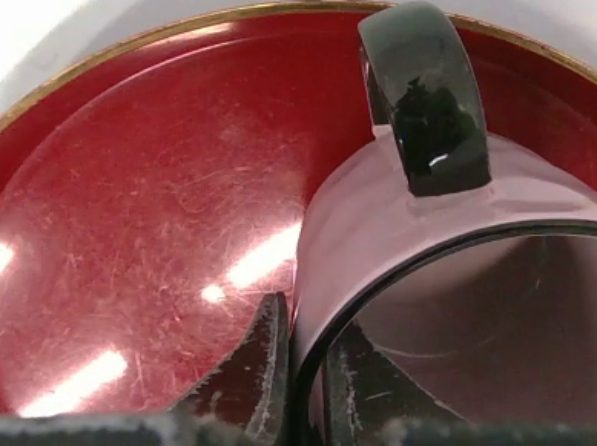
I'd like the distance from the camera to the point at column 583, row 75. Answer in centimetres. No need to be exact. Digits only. 16
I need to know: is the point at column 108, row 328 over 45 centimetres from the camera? No
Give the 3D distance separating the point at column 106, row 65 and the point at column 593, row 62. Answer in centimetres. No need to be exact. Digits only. 14
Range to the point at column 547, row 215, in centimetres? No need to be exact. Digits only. 10
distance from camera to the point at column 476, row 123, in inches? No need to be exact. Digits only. 4
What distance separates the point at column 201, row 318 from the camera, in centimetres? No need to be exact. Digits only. 22
